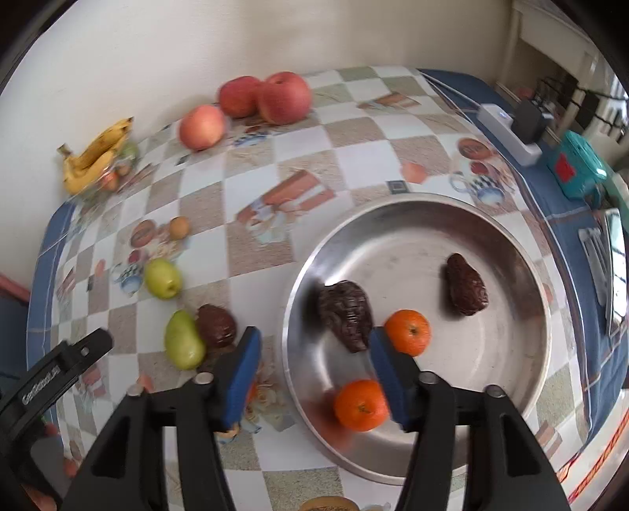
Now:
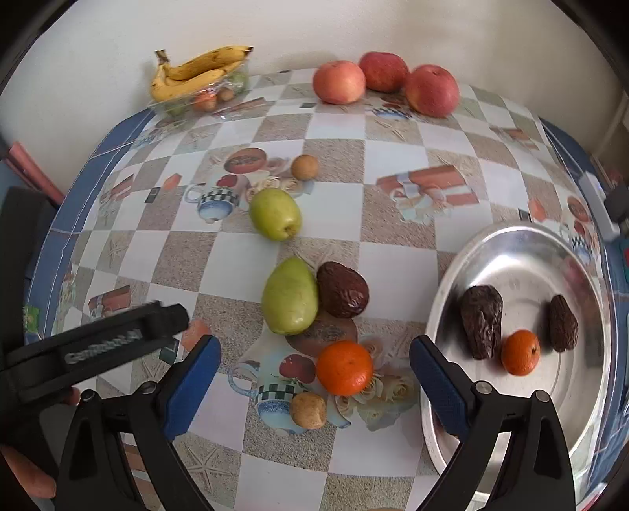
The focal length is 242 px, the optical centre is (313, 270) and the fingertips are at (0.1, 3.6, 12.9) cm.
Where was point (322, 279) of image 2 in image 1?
[199, 321]
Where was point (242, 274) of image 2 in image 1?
[157, 332]
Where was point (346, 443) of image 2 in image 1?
[265, 445]
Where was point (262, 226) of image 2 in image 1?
[154, 292]
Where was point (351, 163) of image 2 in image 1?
[215, 208]
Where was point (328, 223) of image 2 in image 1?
[204, 270]
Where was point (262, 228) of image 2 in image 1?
[155, 294]
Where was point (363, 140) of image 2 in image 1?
[222, 181]
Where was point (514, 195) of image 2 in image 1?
[380, 169]
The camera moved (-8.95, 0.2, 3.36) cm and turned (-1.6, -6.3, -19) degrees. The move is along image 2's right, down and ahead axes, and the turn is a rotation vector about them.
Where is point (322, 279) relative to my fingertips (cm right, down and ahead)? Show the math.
In image 1: (199, 321)
Lens distortion: too large to triangulate
Depth ≈ 15.8 cm
Right of the camera = (x − centre x) × depth ÷ focal length = (322 − 313) × 15.8 ÷ 242 = 0.6 cm
Down from the camera = (y − centre y) × depth ÷ focal length = (279 − 270) × 15.8 ÷ 242 = 0.6 cm
From the fingertips = (right, down, depth) − fingertips = (0.6, 0.6, 15.8) − (0.1, 3.6, 12.9) = (0.5, -3.0, 2.9) cm
Would the fingertips close on that exact spot? no
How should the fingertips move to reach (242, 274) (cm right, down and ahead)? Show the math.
In image 1: (157, 332)
Lens distortion: too large to triangulate
Depth ≈ 19.3 cm
Right of the camera ≈ -5.8 cm
Down from the camera ≈ 0.4 cm
From the fingertips = (right, down, depth) − fingertips = (-5.8, 0.4, 19.3) − (0.1, 3.6, 12.9) = (-5.9, -3.2, 6.4) cm
Would the fingertips close on that exact spot? no
